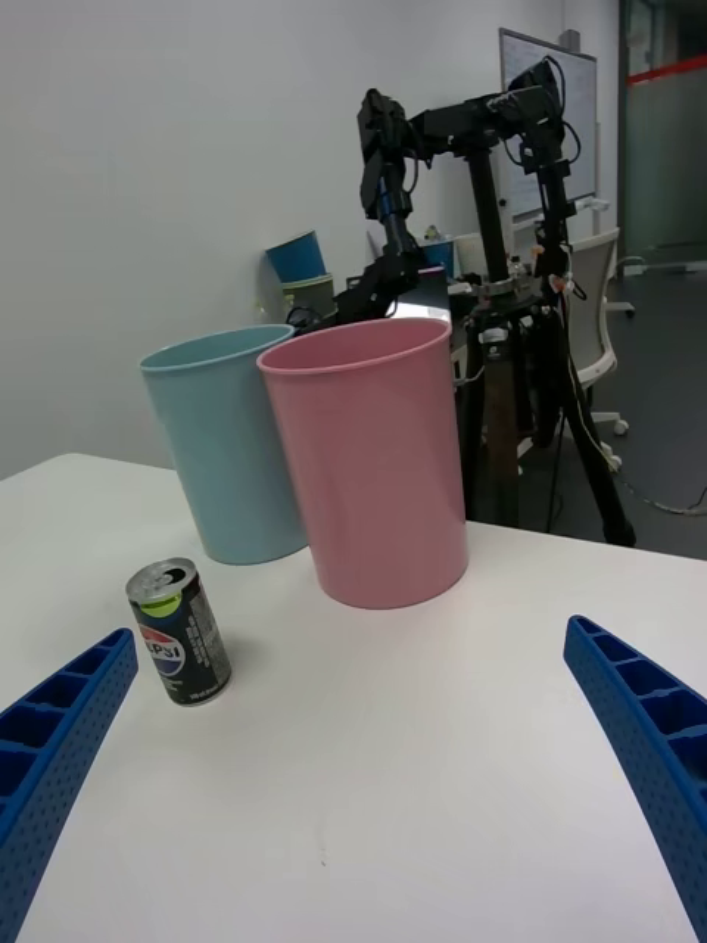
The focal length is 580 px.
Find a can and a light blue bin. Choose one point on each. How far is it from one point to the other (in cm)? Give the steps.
Can: pixel (181, 635), depth ~ 41.7 cm
Light blue bin: pixel (220, 442), depth ~ 55.6 cm
Difference in the image plane ~ 14.7 cm
Depth difference = 55.6 - 41.7 = 13.9 cm
Straight-line distance = sqrt(difference in the image plane**2 + depth difference**2) = sqrt(14.7**2 + 13.9**2) = 20.2 cm
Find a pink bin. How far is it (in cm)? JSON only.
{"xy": [374, 472], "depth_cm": 45.1}
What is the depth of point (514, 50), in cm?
294.6
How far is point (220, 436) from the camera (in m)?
0.55
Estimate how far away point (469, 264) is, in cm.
282.6
